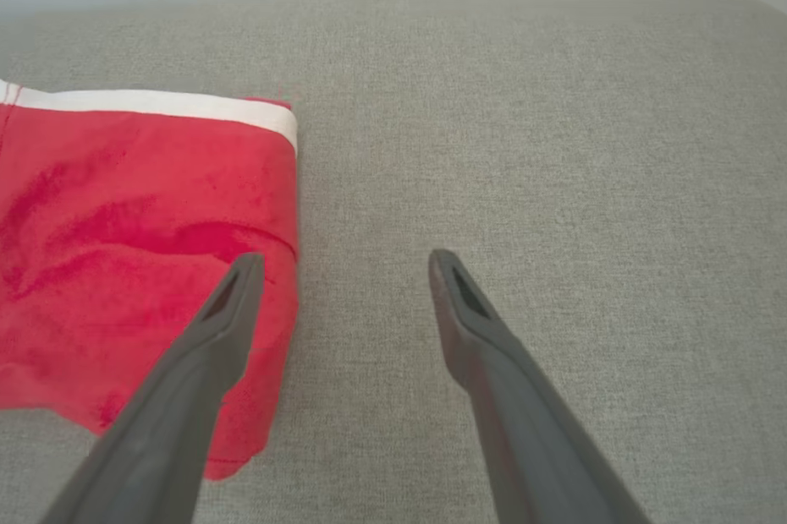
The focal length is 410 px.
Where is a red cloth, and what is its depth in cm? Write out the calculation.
Pixel: (117, 193)
Opposite edges: (86, 426), (154, 92)
Apparent size = sqrt((154 - 86)**2 + (426 - 92)**2) = 341 px
Physical size ~ 15.8 cm
Distance = focal length * physical size / apparent size = 410 * 15.8 / 341 = 19.0 cm
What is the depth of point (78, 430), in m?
0.181
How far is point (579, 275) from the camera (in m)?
0.201
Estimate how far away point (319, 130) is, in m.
0.242
